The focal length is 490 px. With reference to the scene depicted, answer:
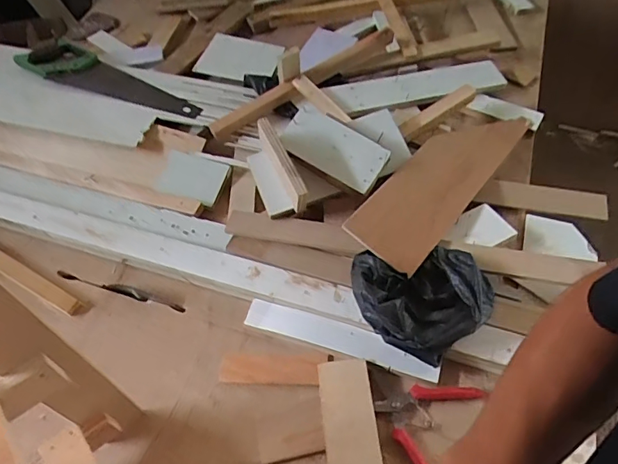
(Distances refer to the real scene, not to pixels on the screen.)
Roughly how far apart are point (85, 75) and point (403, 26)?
2.372 ft

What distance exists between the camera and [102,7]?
5.022 ft

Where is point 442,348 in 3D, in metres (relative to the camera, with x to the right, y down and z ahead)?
(0.180, 0.157, 0.658)

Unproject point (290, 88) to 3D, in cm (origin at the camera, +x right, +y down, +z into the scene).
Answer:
(-3.8, -29.0, 98.5)

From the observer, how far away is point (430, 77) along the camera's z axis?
1.10 metres

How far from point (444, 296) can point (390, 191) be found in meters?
0.20

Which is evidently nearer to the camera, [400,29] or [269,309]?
[269,309]

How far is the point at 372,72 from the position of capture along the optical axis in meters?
1.12

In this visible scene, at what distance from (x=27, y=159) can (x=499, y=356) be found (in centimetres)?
94.4

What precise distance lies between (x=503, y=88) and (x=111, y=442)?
102.0 cm

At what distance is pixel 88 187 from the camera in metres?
0.93

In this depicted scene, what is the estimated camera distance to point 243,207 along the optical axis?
0.87m

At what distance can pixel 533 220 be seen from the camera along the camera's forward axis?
0.86 meters

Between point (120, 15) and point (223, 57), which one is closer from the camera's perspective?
point (223, 57)

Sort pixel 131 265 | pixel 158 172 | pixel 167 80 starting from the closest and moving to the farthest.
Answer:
1. pixel 131 265
2. pixel 158 172
3. pixel 167 80

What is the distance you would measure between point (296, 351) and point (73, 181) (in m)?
0.56

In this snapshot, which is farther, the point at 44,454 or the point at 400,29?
the point at 400,29

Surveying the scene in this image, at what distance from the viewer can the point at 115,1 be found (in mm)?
1453

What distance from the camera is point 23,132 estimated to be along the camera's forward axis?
1.01 metres

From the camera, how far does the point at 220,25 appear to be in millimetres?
1259

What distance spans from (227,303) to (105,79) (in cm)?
60.4

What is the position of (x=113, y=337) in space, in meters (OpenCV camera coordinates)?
(-0.309, 0.166, 0.767)

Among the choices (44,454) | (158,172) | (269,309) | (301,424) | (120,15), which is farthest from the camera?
(120,15)
